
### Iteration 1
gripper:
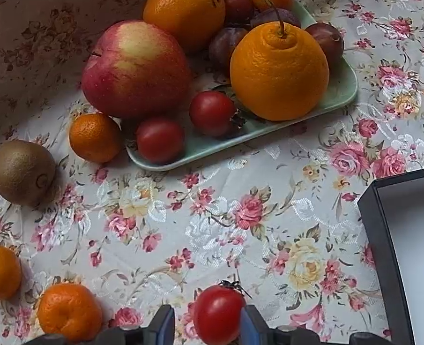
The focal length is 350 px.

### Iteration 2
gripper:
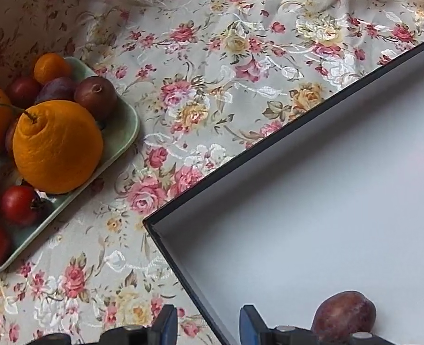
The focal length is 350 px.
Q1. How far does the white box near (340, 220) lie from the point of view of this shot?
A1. 226 mm.

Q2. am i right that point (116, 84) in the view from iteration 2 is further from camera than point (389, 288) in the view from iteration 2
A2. Yes.

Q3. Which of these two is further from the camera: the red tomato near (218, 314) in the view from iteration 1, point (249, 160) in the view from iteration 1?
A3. Point (249, 160) in the view from iteration 1.

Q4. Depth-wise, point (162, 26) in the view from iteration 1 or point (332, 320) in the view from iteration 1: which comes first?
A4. Point (332, 320) in the view from iteration 1.

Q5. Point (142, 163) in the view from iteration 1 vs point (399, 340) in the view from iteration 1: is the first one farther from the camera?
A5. Yes.

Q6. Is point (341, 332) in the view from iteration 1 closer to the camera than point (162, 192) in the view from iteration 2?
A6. Yes.

